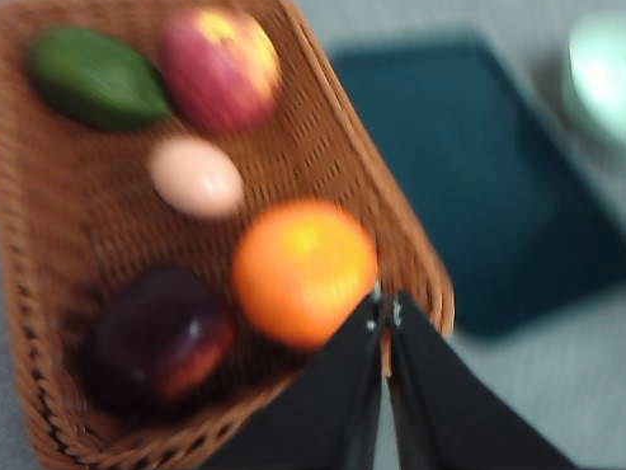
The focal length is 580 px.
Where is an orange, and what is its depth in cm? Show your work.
Pixel: (305, 259)
Edge pixels: (252, 325), (348, 213)
Apparent span = √((348 − 252)² + (325 − 213)²) = 148 px
True span ≈ 7.6 cm
Depth = focal length × true span ÷ apparent span = 580 × 7.6 ÷ 148 = 29.8 cm
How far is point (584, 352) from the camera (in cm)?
38.1
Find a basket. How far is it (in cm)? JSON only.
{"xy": [83, 221], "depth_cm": 33.5}
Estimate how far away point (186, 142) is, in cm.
34.2
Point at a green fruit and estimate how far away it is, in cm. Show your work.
Pixel: (88, 75)
Edge pixels: (82, 122), (116, 41)
Apparent span = √((116 − 82)² + (122 − 41)²) = 88 px
True span ≈ 5.4 cm
Depth = focal length × true span ÷ apparent span = 580 × 5.4 ÷ 88 = 35.6 cm
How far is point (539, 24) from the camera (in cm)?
58.2
